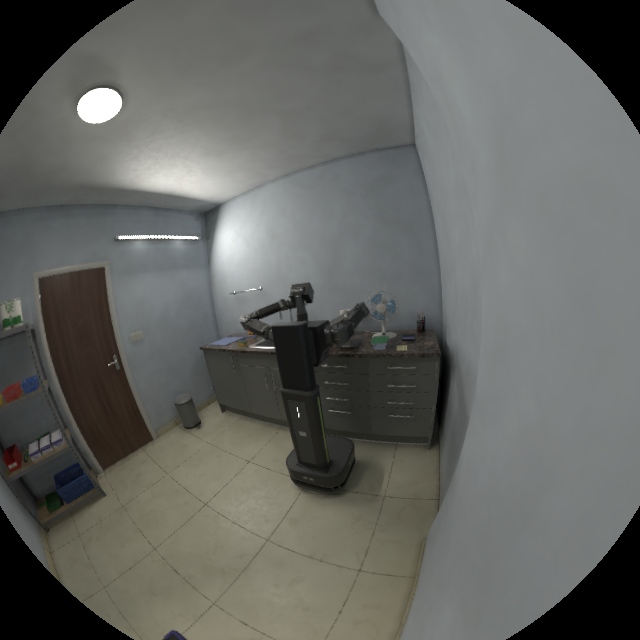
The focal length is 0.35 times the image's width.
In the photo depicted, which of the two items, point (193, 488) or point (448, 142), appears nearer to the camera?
point (448, 142)

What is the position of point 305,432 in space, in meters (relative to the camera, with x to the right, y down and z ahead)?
(-0.086, 0.668, 1.208)

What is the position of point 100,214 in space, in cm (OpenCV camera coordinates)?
(-228.3, -109.7, 131.5)

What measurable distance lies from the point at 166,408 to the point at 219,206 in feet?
8.81

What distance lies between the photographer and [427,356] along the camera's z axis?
4.430 ft

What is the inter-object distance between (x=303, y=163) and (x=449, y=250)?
1676 mm

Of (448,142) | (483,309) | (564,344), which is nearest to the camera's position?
(564,344)

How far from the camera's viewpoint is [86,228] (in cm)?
119.6

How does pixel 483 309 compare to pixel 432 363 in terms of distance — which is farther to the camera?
pixel 432 363

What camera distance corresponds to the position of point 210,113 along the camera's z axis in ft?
2.88

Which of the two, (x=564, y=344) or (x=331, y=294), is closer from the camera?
(x=564, y=344)

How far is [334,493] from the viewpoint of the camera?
1220 mm

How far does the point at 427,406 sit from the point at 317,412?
878mm

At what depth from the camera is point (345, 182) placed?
1.88m

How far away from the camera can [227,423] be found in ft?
7.44

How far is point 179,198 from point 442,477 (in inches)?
143.67

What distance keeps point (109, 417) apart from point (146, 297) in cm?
139.2

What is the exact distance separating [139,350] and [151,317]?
1.320 feet

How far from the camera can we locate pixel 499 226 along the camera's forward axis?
0.30 metres

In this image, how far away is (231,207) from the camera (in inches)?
97.27

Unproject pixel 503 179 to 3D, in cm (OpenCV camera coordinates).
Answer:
(30.6, -23.4, 22.8)

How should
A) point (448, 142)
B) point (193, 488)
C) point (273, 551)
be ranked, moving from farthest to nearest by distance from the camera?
1. point (193, 488)
2. point (273, 551)
3. point (448, 142)

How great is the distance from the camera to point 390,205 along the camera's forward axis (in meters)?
1.78
